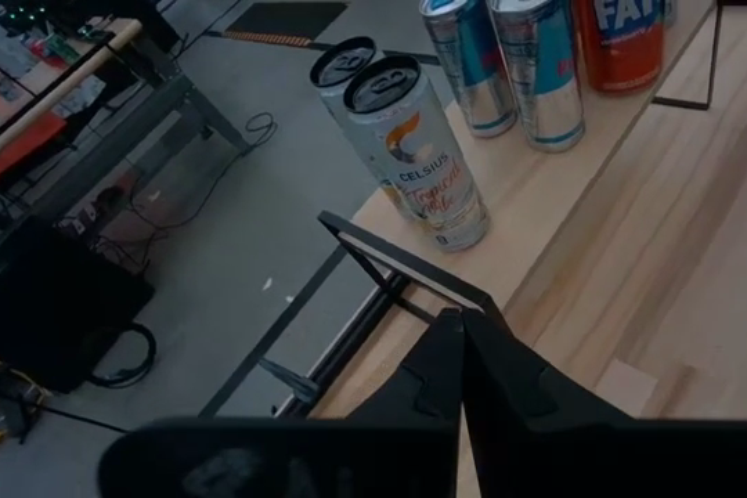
- Before I do anything, I need to know how wide the silver can @ (393,103) is.
- 53 mm.
- how long is the silver can @ (393,103) actually, not in the image
- 157 mm.
- Estimate the distance that separates the silver can @ (393,103) and the blue-tabbed can @ (555,136).
- 176 mm.
- What's the camera's distance to the blue-tabbed can @ (555,136)?
- 384 mm.
- From where this photo was taken, how far away is the red can @ (620,22)?
- 346 mm.
- The silver can @ (393,103) — depth?
- 267 mm.
